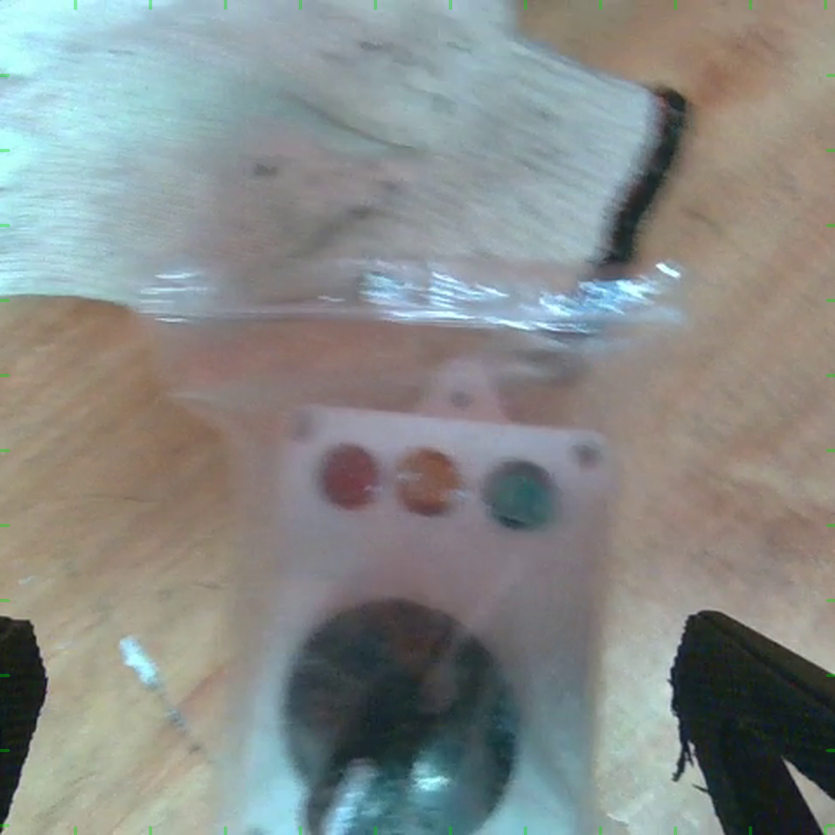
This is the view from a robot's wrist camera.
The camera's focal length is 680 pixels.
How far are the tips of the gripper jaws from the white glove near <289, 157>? 109 millimetres
